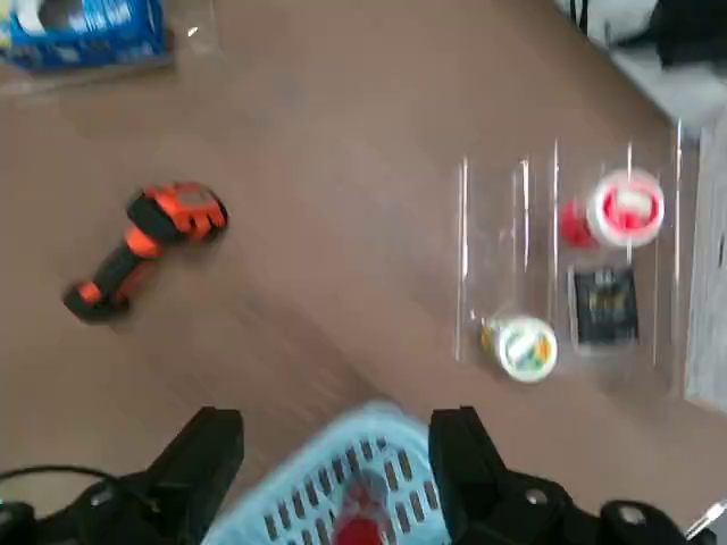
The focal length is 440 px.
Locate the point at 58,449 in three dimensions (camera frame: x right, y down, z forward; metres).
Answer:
(-0.393, 0.219, 0.554)

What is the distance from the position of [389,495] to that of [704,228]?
485 mm

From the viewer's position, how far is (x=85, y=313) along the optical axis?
0.480 meters

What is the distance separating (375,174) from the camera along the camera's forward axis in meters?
0.532

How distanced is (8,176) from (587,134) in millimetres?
726

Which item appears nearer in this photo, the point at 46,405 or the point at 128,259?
the point at 128,259

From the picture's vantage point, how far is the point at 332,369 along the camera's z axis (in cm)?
53.4

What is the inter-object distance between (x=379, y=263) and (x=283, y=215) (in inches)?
5.22

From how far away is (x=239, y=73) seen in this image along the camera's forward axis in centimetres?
54.3

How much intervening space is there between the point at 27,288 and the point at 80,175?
0.527ft

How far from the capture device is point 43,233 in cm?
55.7

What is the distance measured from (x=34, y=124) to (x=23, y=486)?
1.522 ft

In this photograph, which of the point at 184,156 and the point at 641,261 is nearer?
the point at 641,261

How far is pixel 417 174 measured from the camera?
1.737 feet

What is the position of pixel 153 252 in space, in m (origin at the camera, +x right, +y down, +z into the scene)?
(-0.235, -0.027, 0.483)

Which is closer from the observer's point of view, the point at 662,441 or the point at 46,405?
the point at 662,441

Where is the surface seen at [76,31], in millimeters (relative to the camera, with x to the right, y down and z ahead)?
(-310, -263, 465)

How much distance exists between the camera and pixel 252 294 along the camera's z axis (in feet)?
1.773

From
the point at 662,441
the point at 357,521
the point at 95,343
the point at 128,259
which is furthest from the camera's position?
the point at 95,343

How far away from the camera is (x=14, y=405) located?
0.558m

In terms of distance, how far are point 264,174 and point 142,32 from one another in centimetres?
19.4

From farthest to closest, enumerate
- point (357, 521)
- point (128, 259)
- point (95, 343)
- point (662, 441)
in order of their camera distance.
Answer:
1. point (95, 343)
2. point (662, 441)
3. point (128, 259)
4. point (357, 521)

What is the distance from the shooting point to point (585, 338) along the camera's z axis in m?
0.404
